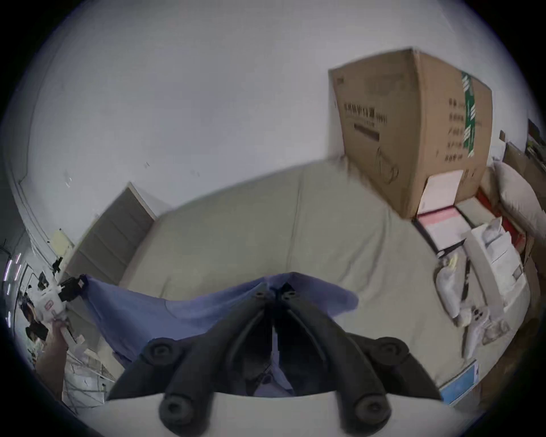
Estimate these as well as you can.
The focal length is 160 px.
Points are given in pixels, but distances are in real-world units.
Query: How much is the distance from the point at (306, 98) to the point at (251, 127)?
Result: 335 mm
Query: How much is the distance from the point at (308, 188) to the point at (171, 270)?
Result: 706 mm
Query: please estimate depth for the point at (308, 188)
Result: 706 mm
